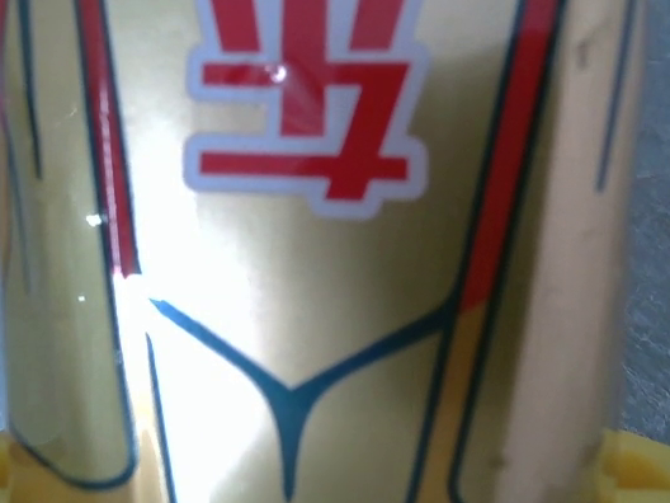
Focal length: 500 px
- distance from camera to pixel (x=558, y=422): 55 mm
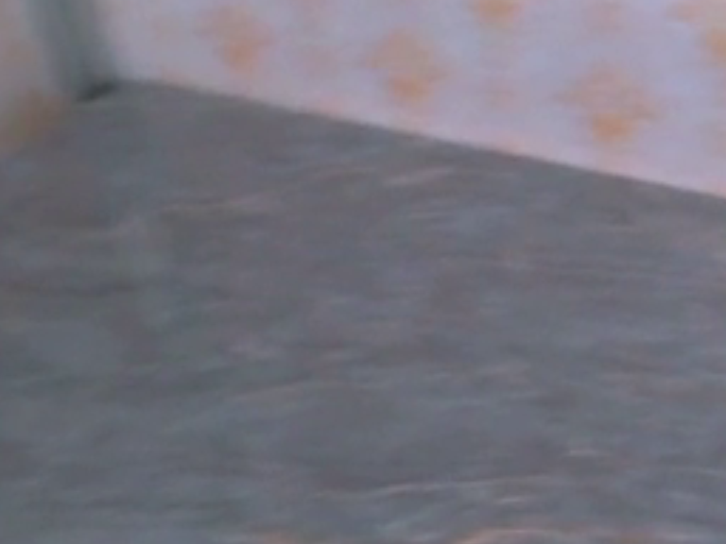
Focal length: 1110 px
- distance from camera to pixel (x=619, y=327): 515 mm
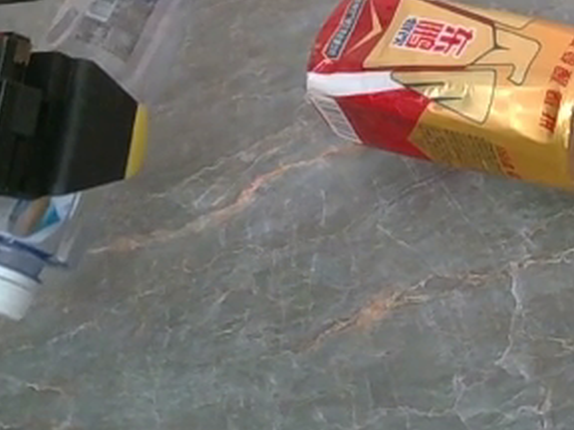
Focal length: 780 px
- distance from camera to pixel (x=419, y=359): 309 mm
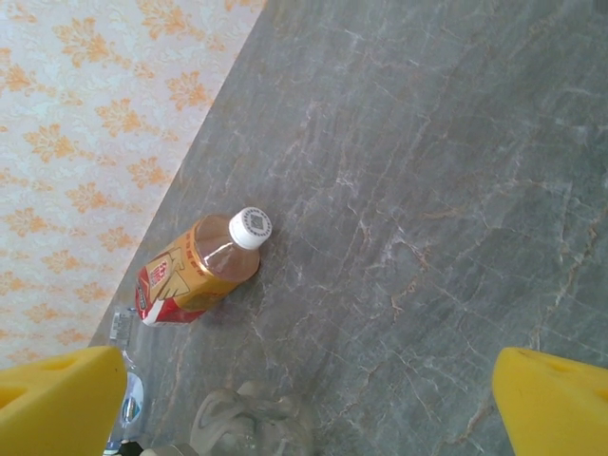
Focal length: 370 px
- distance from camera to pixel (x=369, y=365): 221 mm
